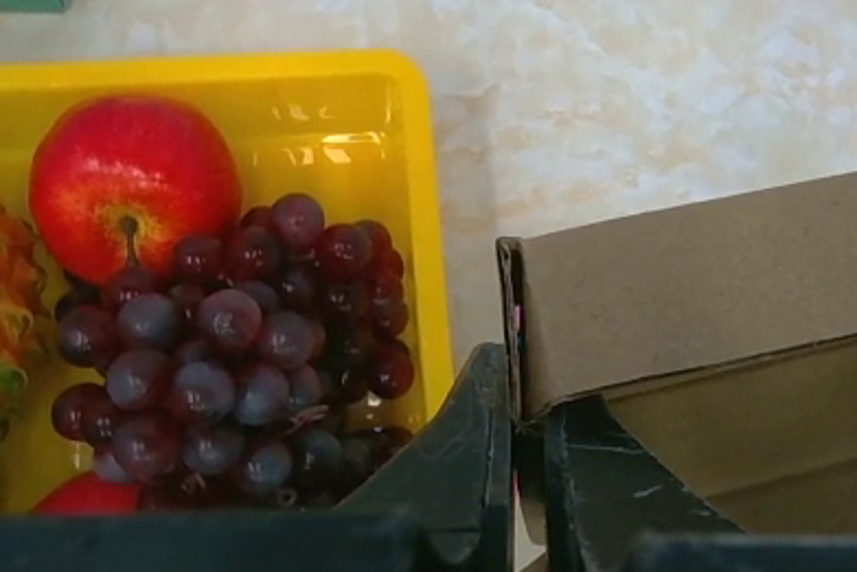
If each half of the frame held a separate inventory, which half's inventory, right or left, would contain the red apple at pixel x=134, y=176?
left
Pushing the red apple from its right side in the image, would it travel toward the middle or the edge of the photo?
the edge
